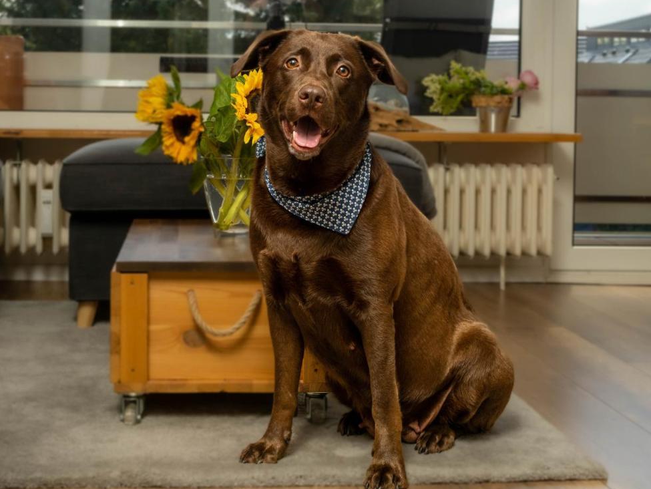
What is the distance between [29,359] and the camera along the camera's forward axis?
2869 mm

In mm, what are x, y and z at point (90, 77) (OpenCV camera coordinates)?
(-1009, -715, 4399)

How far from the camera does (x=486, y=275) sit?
4.54 m

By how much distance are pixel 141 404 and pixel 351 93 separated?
89 cm

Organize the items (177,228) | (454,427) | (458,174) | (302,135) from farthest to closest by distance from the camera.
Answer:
1. (458,174)
2. (177,228)
3. (454,427)
4. (302,135)

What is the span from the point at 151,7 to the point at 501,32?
5.07 feet

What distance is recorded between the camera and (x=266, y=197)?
1917mm

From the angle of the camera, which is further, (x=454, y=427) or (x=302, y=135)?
(x=454, y=427)

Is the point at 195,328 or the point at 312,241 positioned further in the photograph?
the point at 195,328

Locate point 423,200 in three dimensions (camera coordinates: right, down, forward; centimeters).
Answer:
(31, -14, 324)

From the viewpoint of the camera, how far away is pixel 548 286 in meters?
4.42

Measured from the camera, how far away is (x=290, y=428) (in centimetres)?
204

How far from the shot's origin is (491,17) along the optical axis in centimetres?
456

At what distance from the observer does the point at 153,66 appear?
444cm

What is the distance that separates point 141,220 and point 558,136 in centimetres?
197

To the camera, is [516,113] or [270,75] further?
[516,113]

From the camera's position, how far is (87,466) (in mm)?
1940

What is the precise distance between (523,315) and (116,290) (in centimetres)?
189

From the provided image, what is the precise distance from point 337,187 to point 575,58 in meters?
2.97

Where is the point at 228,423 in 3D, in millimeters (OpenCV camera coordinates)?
(-214, 396, 2261)

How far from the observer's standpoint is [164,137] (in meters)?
2.59

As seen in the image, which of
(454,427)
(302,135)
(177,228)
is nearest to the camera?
(302,135)

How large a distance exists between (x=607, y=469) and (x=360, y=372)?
1.73ft
